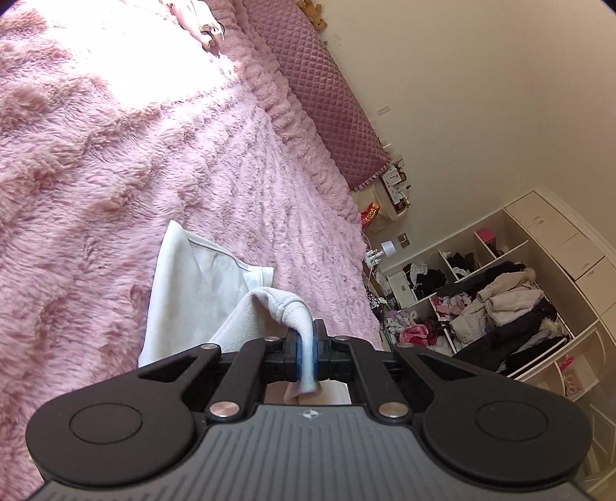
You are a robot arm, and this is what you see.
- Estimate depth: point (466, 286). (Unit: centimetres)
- 246.0 centimetres
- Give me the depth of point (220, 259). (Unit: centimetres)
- 33.7 centimetres
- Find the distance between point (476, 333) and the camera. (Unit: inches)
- 81.4 inches
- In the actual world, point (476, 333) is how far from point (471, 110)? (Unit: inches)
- 74.3 inches
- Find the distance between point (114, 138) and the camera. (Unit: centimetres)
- 22.6 centimetres
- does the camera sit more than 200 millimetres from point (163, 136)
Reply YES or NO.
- YES
